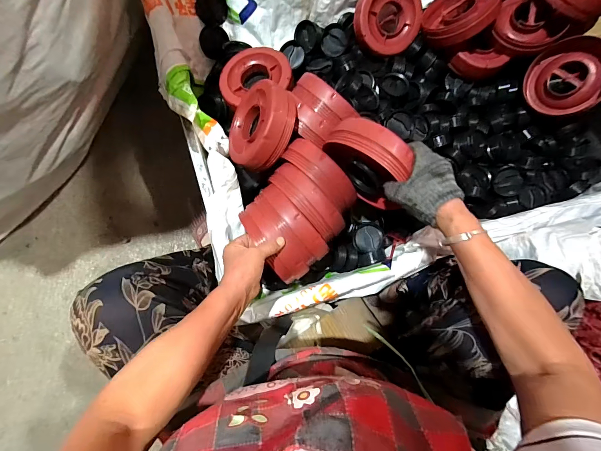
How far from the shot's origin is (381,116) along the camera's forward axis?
75.6cm

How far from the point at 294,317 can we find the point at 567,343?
446 mm

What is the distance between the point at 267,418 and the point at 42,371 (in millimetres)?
763

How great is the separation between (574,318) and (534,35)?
2.301 feet

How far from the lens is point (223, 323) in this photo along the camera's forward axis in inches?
15.72

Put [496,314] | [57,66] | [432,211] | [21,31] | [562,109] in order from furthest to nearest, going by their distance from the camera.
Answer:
[562,109] > [57,66] > [21,31] > [432,211] > [496,314]

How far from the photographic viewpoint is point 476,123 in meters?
0.817

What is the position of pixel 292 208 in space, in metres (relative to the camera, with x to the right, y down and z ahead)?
(-0.013, -0.026, 0.507)

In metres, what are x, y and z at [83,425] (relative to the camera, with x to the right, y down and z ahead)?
(-0.195, 0.181, 0.277)

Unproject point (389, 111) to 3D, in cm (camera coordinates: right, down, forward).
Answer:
(21.1, -27.1, 75.8)

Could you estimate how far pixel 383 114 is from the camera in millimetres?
757

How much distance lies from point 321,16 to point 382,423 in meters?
0.882

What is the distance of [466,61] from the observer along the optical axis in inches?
30.56

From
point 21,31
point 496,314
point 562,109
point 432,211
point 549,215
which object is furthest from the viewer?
point 562,109

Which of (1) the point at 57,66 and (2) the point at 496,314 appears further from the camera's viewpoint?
(1) the point at 57,66

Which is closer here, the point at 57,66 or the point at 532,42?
the point at 57,66

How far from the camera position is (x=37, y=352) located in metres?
0.730

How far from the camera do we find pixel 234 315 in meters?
0.417

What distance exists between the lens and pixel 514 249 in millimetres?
596

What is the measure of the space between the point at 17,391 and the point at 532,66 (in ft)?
4.805

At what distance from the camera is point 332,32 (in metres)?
0.782

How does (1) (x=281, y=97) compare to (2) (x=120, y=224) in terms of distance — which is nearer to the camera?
(1) (x=281, y=97)

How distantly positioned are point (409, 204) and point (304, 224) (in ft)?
0.539
